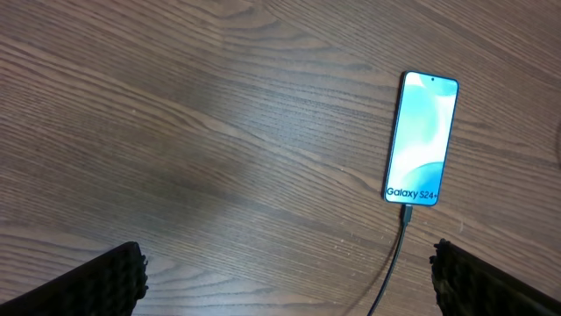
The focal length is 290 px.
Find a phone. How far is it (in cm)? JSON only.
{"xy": [422, 138], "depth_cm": 34.2}
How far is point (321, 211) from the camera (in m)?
0.336
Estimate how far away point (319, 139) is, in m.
0.325
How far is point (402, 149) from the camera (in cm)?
33.9
